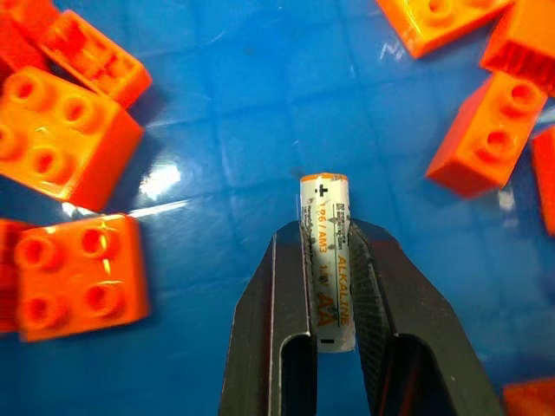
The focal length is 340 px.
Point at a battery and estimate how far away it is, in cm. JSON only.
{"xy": [324, 191], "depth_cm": 9.7}
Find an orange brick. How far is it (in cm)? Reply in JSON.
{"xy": [480, 149], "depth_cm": 9.9}
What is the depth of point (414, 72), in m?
0.127
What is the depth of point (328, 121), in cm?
12.3
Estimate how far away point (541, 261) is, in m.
0.113
